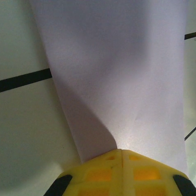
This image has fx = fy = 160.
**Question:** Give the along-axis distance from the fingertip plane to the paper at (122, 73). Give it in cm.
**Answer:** 2.3

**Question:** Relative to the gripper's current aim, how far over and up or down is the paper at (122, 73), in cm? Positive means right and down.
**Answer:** +0.1, -4.3

